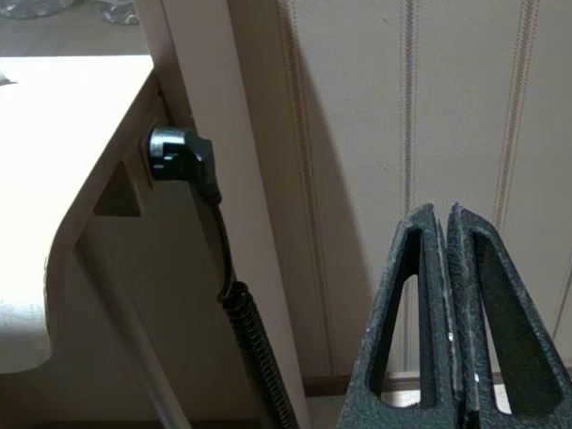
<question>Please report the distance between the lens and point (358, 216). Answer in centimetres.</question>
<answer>65.0 centimetres</answer>
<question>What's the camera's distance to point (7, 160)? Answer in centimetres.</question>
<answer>36.1 centimetres</answer>
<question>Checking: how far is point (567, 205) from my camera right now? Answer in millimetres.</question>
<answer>598 millimetres</answer>
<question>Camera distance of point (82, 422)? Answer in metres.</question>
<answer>1.003 metres</answer>
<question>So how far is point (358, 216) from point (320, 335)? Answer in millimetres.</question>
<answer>224 millimetres</answer>
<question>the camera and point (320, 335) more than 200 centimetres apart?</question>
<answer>no</answer>
